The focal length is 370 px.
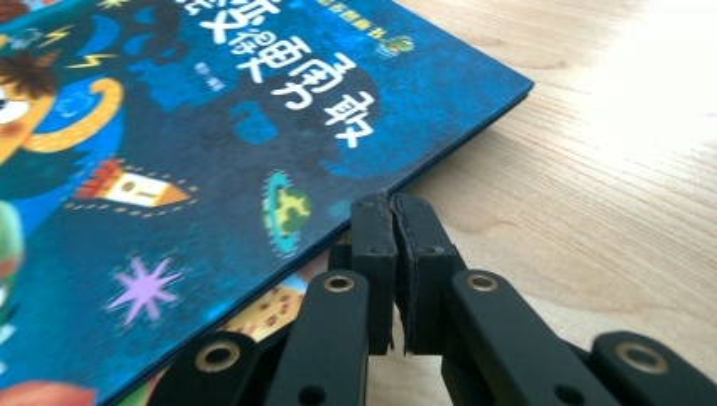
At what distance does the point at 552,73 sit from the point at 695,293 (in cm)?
11.0

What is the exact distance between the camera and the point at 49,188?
0.425ft

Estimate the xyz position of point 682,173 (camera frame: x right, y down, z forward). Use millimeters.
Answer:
(125, -11, 140)

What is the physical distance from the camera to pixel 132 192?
0.12 m

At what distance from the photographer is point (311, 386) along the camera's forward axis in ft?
0.15

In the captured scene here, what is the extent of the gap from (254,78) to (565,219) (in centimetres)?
13.3

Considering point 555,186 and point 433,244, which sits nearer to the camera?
point 433,244

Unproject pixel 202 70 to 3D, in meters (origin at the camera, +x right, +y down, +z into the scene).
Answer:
(-0.067, -0.057, 0.157)

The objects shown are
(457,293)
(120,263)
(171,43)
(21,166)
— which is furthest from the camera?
(171,43)

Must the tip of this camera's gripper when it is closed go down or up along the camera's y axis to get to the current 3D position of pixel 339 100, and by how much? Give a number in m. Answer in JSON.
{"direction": "up", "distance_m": 0.045}

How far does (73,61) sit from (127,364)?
15.0cm

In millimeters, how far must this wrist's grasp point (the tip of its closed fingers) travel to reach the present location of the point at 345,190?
17

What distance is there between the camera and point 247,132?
0.14 metres

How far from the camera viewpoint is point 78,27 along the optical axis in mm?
185

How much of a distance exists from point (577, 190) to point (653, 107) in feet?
0.20

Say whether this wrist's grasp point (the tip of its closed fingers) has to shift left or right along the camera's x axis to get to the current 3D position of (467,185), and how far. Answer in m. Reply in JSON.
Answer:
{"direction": "right", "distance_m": 0.035}

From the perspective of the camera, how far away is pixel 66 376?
9.5 centimetres

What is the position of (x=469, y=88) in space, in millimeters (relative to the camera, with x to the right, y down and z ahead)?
(42, -43, 137)

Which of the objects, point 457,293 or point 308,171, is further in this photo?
point 308,171

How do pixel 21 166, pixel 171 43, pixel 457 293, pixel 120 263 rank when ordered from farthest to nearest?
pixel 171 43, pixel 21 166, pixel 120 263, pixel 457 293

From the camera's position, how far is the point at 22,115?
0.500ft

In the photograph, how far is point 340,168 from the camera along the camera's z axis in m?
0.12

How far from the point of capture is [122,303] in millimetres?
104

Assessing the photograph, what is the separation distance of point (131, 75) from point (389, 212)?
141 mm

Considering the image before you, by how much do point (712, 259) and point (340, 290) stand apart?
0.13m

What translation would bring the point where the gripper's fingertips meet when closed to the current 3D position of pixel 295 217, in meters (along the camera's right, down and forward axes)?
(-0.028, -0.002, 0.001)

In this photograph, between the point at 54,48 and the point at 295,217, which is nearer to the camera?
the point at 295,217
